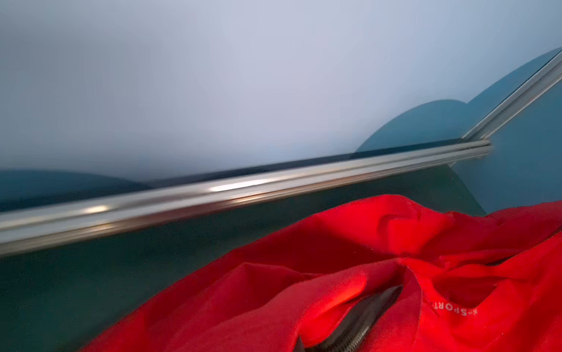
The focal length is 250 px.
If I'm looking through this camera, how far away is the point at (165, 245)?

361 mm

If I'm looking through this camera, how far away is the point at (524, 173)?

625 mm

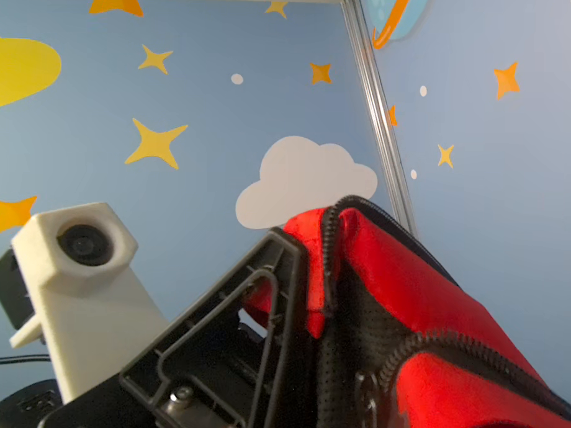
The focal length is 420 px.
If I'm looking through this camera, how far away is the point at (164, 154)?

821 mm

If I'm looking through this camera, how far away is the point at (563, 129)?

515 mm

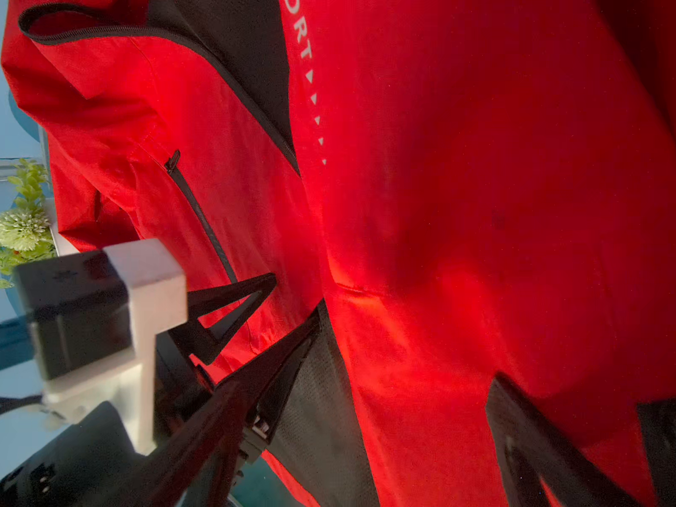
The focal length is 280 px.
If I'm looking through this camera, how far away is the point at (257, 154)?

212 mm

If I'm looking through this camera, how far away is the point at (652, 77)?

70 mm

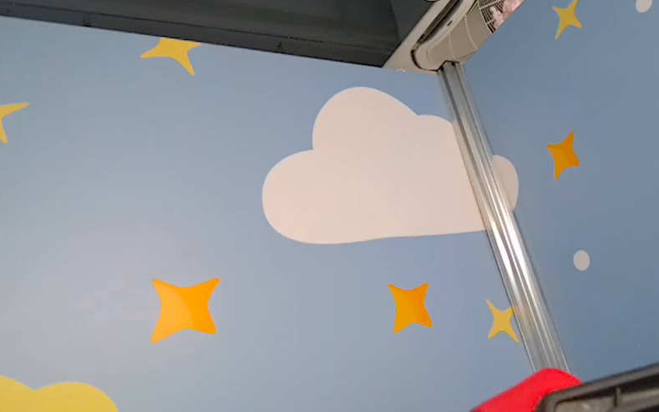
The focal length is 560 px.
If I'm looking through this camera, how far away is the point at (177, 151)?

611 mm

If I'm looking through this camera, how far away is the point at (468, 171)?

755 mm

